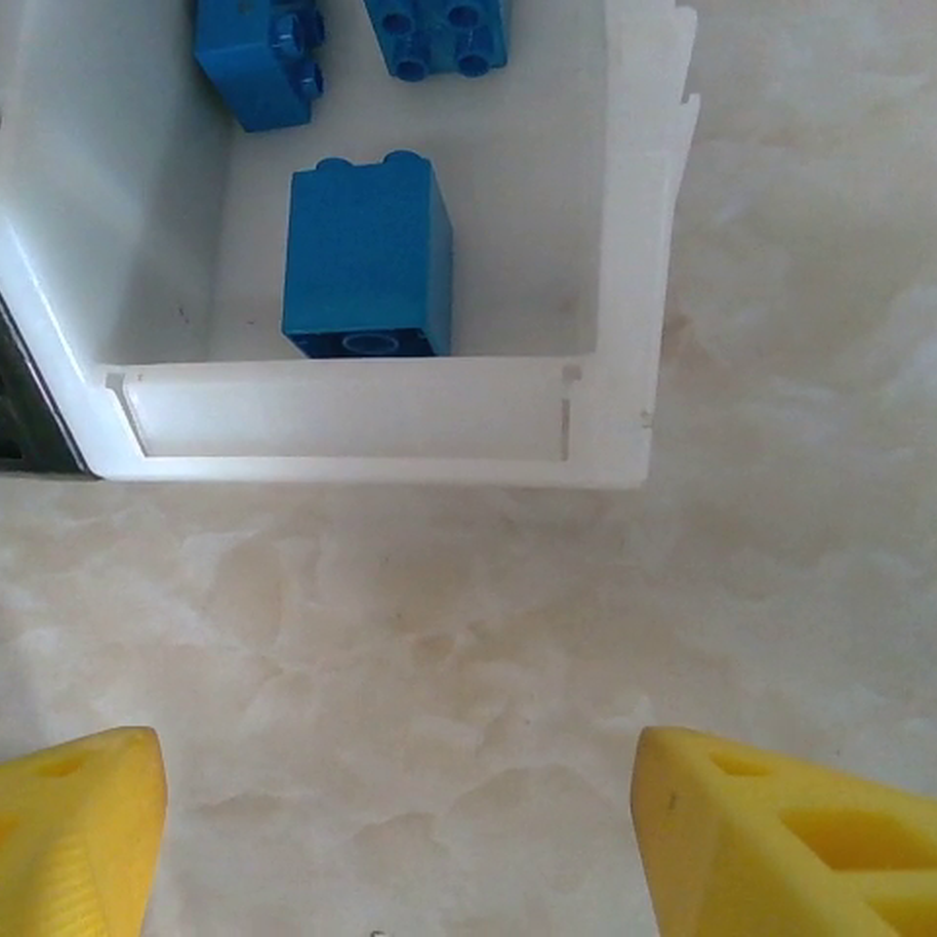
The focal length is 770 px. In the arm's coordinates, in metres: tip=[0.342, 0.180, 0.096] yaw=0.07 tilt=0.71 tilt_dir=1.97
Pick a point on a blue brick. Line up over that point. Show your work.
Blue brick: at (426, 38)
Spot straight below the gripper: (497, 708)
Gap right in the image ~ -0.009 m
Gap up in the image ~ 0.163 m
Image right, in the arm's axes = (cos(yaw), sin(yaw)) = (cos(0.07), sin(0.07)) = (0.998, 0.070)
Image up, in the arm's axes = (-sin(yaw), cos(yaw)) = (-0.070, 0.998)
Move = gap right * image right + gap up * image up = -0.009 * (0.998, 0.070) + 0.163 * (-0.070, 0.998) = (-0.020, 0.162) m
Goal = tip + move = (0.342, 0.180) + (-0.020, 0.162) = (0.322, 0.342) m
Distance to move = sqrt((-0.020)**2 + 0.162**2) = 0.163 m
Lined up before the move (within 0.02 m)? 0.163 >= 0.02, so no
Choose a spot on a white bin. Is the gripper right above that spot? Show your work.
White bin: at (123, 209)
Spot straight below the gripper: (497, 708)
Gap right in the image ~ -0.071 m
Gap up in the image ~ 0.107 m
Image right, in the arm's axes = (cos(yaw), sin(yaw)) = (cos(0.07), sin(0.07)) = (0.998, 0.070)
Image up, in the arm's axes = (-sin(yaw), cos(yaw)) = (-0.070, 0.998)
Move = gap right * image right + gap up * image up = -0.071 * (0.998, 0.070) + 0.107 * (-0.070, 0.998) = (-0.078, 0.102) m
Goal = tip + move = (0.342, 0.180) + (-0.078, 0.102) = (0.264, 0.282) m
Distance to move = sqrt((-0.078)**2 + 0.102**2) = 0.128 m
Lined up (within 0.02 m)? 0.128 >= 0.02, so no
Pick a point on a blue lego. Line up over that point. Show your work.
Blue lego: at (252, 43)
Spot straight below the gripper: (497, 708)
Gap right in the image ~ -0.047 m
Gap up in the image ~ 0.155 m
Image right, in the arm's axes = (cos(yaw), sin(yaw)) = (cos(0.07), sin(0.07)) = (0.998, 0.070)
Image up, in the arm's axes = (-sin(yaw), cos(yaw)) = (-0.070, 0.998)
Move = gap right * image right + gap up * image up = -0.047 * (0.998, 0.070) + 0.155 * (-0.070, 0.998) = (-0.058, 0.151) m
Goal = tip + move = (0.342, 0.180) + (-0.058, 0.151) = (0.284, 0.331) m
Distance to move = sqrt((-0.058)**2 + 0.151**2) = 0.162 m
Lined up before the move (within 0.02 m)? 0.162 >= 0.02, so no
